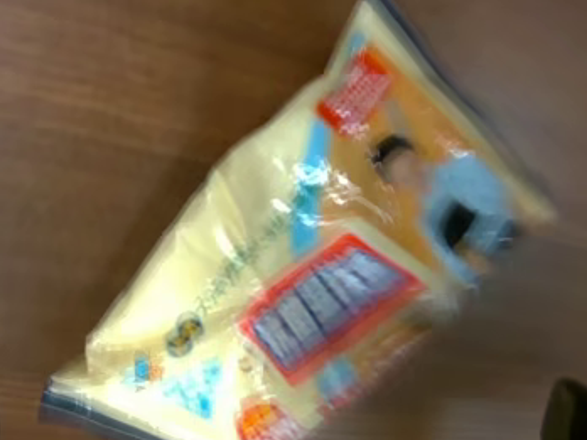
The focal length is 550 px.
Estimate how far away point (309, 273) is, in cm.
20.8
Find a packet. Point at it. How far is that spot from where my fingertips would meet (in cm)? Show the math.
Where the fingertips would meet: pixel (265, 410), depth ≈ 9.5 cm
Packet: pixel (350, 221), depth ≈ 20.0 cm
Forward = object depth − fingertip depth = 20.0 − 9.5 = 10.5 cm
Right of the fingertips ≈ 3.0 cm
Down from the fingertips ≈ -3.2 cm
Total distance = √(forward² + right² + down²) = √(10.5² + 3.0² + (-3.2)²) = 11.4 cm
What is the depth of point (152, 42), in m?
0.206
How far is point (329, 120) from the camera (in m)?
0.187
